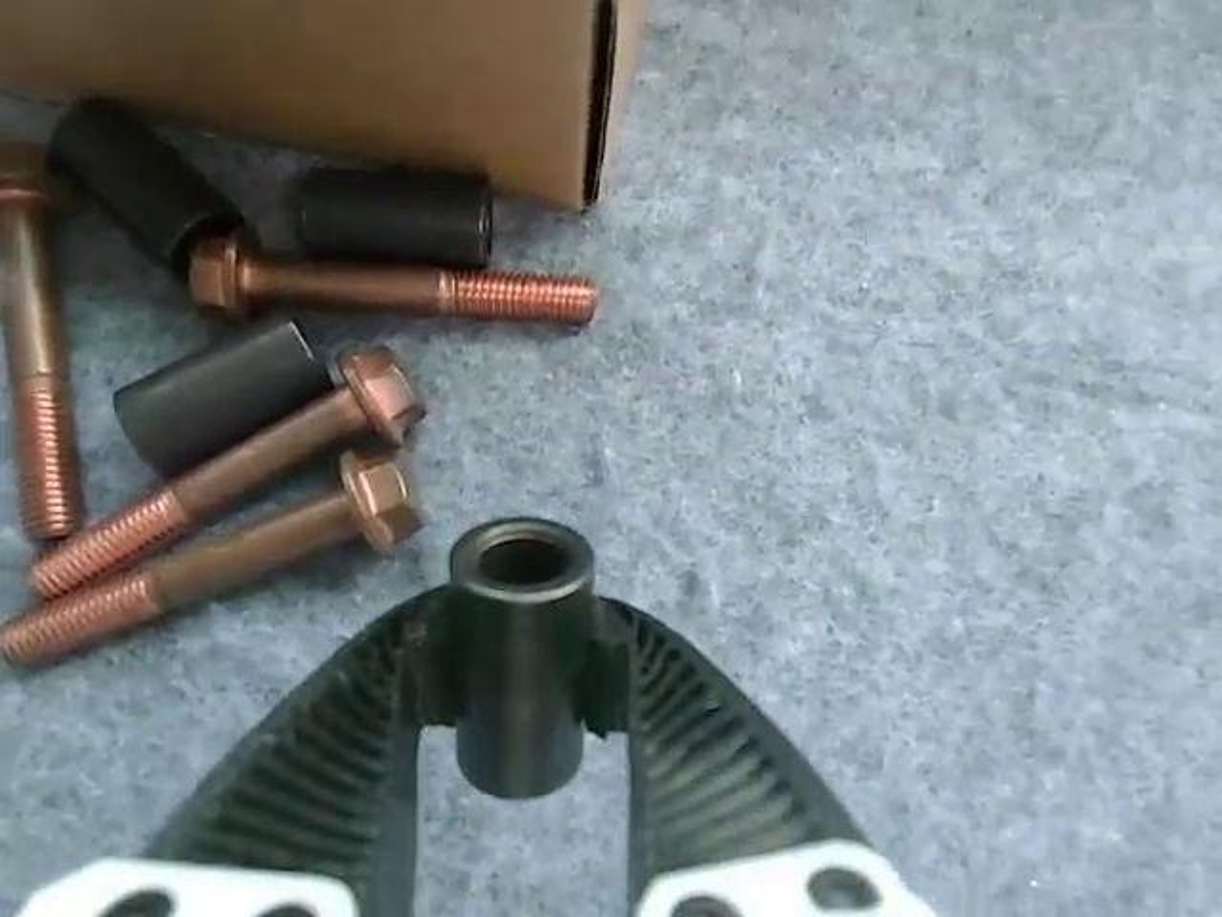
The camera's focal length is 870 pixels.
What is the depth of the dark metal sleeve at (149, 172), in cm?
16.4
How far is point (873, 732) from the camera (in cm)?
15.6
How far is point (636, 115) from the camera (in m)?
0.184
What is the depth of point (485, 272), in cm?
16.8
